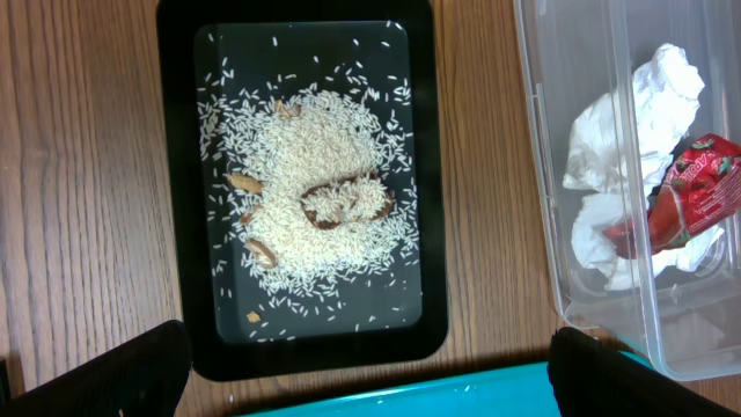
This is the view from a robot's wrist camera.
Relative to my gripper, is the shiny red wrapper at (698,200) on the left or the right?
right

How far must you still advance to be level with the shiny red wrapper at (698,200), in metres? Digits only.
0.204

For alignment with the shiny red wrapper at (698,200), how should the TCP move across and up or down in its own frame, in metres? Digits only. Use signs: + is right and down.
0.265, 0.054

